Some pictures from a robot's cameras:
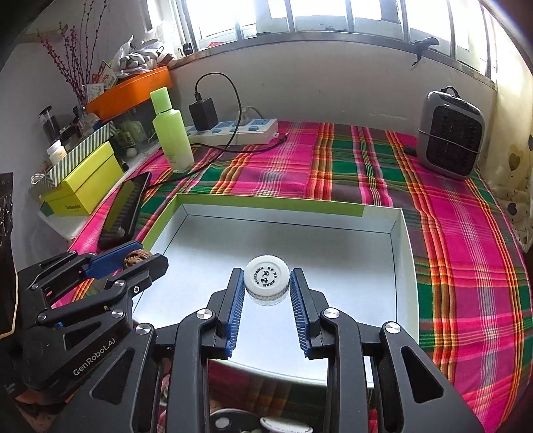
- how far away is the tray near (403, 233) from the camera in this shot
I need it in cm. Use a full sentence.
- The camera sees the tray near (403, 233) at a depth of 14.6cm.
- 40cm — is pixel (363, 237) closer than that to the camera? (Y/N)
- Y.
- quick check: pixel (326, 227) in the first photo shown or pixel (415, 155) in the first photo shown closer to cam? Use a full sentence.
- Weighing pixel (326, 227) in the first photo shown against pixel (415, 155) in the first photo shown for camera distance, the nearer is pixel (326, 227) in the first photo shown.
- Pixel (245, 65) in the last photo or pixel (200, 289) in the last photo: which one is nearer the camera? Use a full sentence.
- From the camera's viewpoint, the closer of pixel (245, 65) in the last photo and pixel (200, 289) in the last photo is pixel (200, 289) in the last photo.
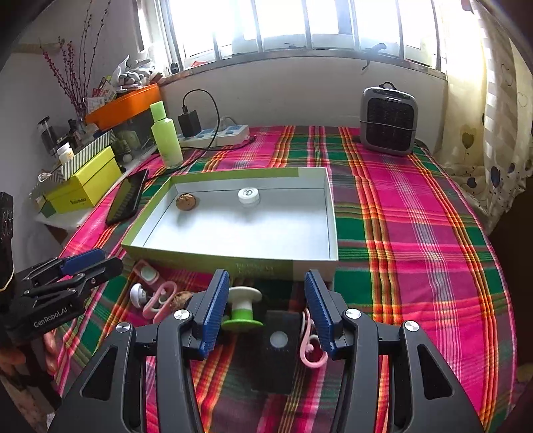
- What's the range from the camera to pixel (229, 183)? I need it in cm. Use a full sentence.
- From where the picture was taken, pixel (229, 183) is about 29.6cm away.
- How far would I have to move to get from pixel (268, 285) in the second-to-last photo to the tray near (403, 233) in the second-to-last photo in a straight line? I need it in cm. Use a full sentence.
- Measured point to point, pixel (268, 285) in the second-to-last photo and the tray near (403, 233) in the second-to-last photo are 12.4cm apart.
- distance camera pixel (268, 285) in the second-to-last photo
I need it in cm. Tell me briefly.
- Pixel (268, 285) in the second-to-last photo sits 11.0cm from the camera.
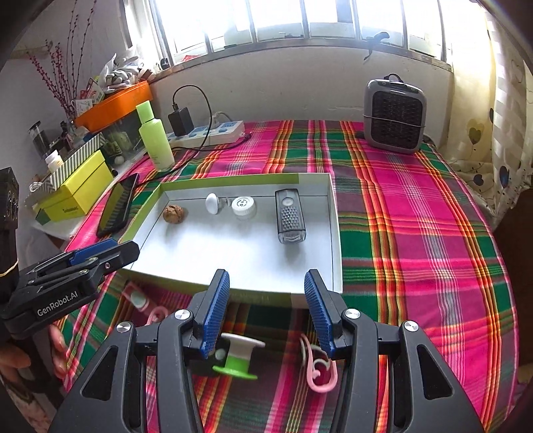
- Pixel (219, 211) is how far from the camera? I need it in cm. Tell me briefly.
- From the viewpoint of this photo, pixel (219, 211) is 26.0cm away.
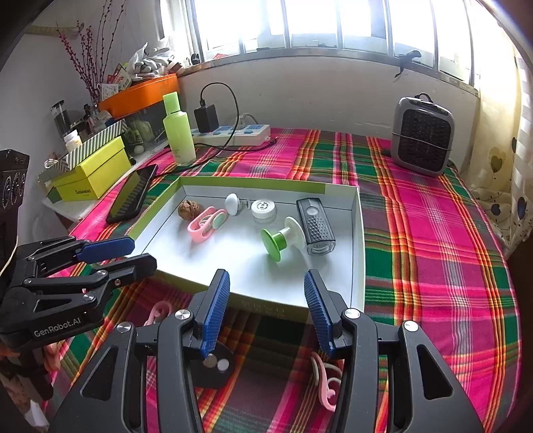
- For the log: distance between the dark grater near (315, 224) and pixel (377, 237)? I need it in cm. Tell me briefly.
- The dark grater near (315, 224) and pixel (377, 237) are 7.7cm apart.
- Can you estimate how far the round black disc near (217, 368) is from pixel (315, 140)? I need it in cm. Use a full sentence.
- The real-world distance between pixel (315, 140) and the round black disc near (217, 368) is approximately 43.4cm.
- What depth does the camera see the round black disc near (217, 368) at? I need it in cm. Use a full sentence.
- From where the picture was taken, the round black disc near (217, 368) is about 11.6cm away.
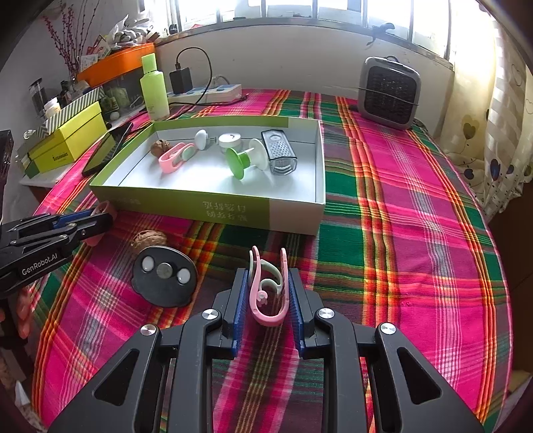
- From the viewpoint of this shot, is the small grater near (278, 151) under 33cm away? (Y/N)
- Y.
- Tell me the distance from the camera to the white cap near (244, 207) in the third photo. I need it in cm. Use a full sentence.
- Looking through the camera, the white cap near (244, 207) in the third photo is about 23.2cm away.
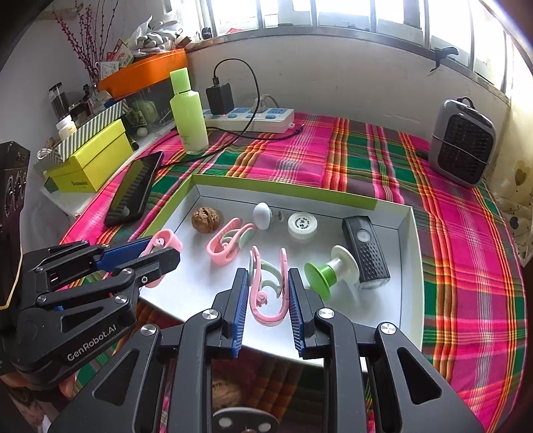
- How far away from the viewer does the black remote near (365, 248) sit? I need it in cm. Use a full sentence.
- The black remote near (365, 248) lies at roughly 15.3cm from the camera.
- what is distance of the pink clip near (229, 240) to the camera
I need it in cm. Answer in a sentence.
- The camera's distance to the pink clip near (229, 240) comes out to 18.4cm.
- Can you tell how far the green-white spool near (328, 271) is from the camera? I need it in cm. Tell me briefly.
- The green-white spool near (328, 271) is at a depth of 14.3cm.
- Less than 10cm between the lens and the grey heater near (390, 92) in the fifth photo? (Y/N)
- N.
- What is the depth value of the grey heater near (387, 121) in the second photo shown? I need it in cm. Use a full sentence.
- Relative to the camera, the grey heater near (387, 121) in the second photo shown sits at a depth of 29.8cm.
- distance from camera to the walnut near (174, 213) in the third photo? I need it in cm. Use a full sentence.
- The depth of the walnut near (174, 213) in the third photo is 24.2cm.
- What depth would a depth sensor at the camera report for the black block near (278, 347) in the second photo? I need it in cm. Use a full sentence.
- The black block near (278, 347) in the second photo appears at a camera distance of 12.6cm.
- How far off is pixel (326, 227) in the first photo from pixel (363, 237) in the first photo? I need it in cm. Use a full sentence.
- Pixel (363, 237) in the first photo and pixel (326, 227) in the first photo sit about 3.9cm from each other.
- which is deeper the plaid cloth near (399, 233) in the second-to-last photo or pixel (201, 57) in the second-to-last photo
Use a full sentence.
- Of the plaid cloth near (399, 233) in the second-to-last photo and pixel (201, 57) in the second-to-last photo, the one sitting further away is pixel (201, 57) in the second-to-last photo.
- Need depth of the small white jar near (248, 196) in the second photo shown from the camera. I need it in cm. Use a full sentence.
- The camera's distance to the small white jar near (248, 196) in the second photo shown comes out to 25.6cm.
